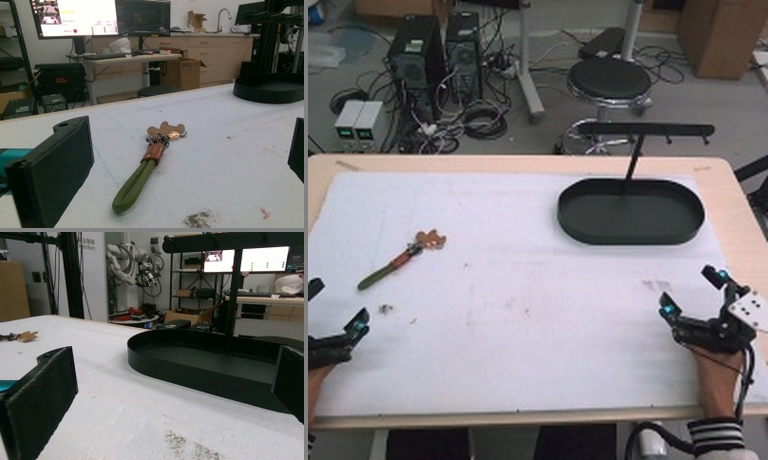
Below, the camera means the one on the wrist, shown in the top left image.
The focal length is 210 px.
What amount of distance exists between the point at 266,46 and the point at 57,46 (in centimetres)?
261.6

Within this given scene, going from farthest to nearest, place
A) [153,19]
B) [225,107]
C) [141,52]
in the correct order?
[153,19]
[141,52]
[225,107]

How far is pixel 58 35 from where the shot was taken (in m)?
1.56

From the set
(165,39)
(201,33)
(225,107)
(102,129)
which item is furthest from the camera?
(201,33)

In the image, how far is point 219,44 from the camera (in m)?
2.97

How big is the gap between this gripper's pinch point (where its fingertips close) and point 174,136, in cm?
18.3

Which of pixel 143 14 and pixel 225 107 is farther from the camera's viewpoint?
pixel 143 14

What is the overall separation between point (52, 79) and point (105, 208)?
2.53 metres

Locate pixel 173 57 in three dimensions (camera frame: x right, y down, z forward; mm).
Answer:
(183, -477, 1731)

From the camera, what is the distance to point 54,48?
2.76m

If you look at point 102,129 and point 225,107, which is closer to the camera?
point 102,129

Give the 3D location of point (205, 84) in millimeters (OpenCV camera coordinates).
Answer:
(821, -442, 3085)

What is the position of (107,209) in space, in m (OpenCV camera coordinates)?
(-0.037, 0.081, 0.179)

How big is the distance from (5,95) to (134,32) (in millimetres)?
1383

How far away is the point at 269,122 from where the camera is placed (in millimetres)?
331

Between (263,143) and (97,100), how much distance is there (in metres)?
1.86

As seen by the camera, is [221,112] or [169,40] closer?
[221,112]

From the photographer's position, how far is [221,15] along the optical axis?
126.86 inches

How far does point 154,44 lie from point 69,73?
1.06 metres

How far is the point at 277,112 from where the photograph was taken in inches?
14.86

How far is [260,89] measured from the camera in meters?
0.43

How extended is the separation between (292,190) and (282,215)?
38 millimetres

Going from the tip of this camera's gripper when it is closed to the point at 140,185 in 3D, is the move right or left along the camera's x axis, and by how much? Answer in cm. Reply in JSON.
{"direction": "left", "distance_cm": 3.0}

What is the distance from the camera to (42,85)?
2422 millimetres

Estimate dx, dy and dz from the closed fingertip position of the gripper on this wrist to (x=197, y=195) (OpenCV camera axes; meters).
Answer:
(0.023, 0.067, 0.075)

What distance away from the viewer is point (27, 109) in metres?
1.43

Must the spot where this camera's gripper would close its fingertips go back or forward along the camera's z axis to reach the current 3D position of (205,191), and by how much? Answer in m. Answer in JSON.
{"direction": "forward", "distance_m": 0.078}
